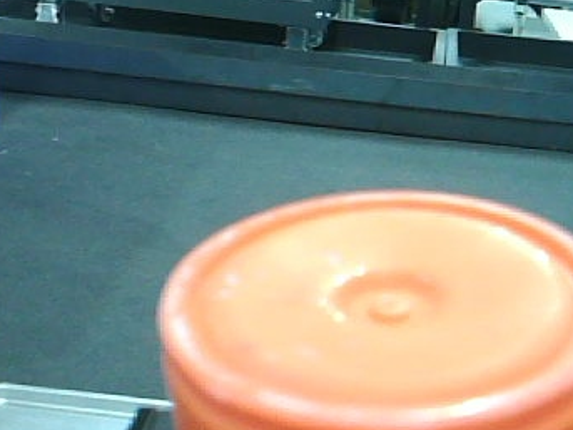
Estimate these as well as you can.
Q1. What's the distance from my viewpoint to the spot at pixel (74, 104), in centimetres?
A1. 118.8 centimetres

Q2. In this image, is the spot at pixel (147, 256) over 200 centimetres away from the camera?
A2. no

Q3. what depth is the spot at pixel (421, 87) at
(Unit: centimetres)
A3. 110.3 centimetres

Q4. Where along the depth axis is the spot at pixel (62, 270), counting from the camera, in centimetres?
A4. 72.8 centimetres

